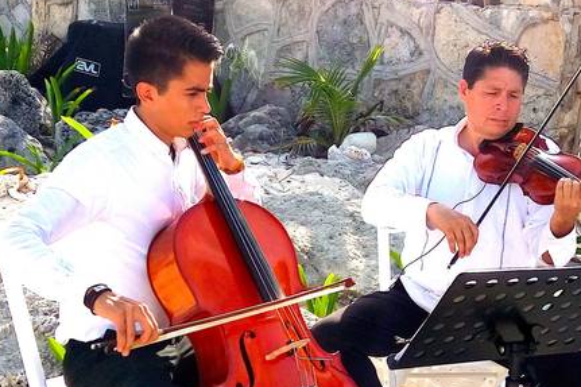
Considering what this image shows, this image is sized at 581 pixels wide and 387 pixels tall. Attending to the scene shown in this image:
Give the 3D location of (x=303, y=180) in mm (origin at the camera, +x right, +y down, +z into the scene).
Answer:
(72, -70, 5403)

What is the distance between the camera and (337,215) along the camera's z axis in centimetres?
491

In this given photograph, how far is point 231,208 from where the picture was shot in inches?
103

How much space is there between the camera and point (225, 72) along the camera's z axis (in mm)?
8235

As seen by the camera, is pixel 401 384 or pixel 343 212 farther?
pixel 343 212

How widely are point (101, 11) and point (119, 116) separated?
2255mm

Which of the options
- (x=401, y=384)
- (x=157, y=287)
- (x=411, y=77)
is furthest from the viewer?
(x=411, y=77)

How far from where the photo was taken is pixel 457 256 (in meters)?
2.81

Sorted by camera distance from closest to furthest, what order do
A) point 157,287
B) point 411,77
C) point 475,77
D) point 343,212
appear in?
point 157,287
point 475,77
point 343,212
point 411,77

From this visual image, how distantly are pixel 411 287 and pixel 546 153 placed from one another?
0.62m

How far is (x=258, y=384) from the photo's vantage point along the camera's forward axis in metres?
2.45

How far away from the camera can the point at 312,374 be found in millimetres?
2474

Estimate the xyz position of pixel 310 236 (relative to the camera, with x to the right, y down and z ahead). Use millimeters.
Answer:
(93, 191, 4656)

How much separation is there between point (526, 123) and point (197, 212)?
12.8ft

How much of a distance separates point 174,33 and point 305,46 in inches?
206

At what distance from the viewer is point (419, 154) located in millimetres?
3314

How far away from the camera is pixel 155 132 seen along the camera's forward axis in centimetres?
285

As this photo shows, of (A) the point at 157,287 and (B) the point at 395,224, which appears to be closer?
(A) the point at 157,287

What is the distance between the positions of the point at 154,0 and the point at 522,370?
246 inches

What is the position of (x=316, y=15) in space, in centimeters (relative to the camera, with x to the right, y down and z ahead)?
(19, -134, 784)

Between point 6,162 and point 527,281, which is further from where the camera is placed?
point 6,162

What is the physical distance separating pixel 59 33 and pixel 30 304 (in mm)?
6480

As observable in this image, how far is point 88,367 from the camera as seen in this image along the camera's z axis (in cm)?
270
